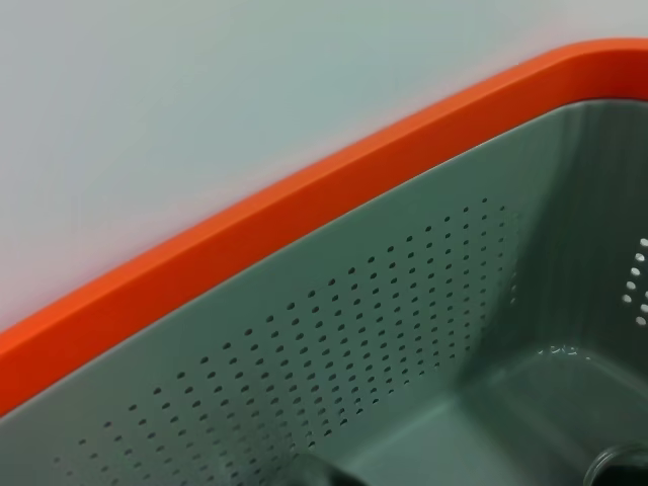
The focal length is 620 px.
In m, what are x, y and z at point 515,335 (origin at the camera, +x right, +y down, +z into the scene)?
(0.116, 0.052, 0.364)

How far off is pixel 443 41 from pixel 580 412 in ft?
0.740

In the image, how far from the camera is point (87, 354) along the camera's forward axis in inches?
8.10

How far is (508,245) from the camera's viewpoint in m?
0.311

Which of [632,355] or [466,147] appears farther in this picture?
[632,355]

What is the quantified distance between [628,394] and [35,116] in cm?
33.0

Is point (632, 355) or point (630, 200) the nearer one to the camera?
point (630, 200)

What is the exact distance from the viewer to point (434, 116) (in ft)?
0.793

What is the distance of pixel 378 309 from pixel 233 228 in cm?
9.5

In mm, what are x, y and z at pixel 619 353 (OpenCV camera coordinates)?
(173, 61, 356)

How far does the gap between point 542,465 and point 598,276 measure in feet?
0.343

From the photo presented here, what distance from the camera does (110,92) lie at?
0.600 ft

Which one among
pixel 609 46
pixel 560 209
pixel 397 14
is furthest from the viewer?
pixel 560 209

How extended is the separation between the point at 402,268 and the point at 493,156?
6.2cm

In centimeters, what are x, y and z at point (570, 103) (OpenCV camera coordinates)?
(11.1, -6.3, 27.2)

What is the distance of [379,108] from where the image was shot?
237 mm

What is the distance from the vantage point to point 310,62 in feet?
0.696

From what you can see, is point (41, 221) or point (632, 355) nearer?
point (41, 221)

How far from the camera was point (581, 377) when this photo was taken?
1.185ft

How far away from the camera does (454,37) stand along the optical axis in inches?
9.42

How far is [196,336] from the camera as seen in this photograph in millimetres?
229

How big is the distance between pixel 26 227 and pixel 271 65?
9.3cm

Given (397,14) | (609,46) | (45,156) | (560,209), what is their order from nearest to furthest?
(45,156) → (397,14) → (609,46) → (560,209)
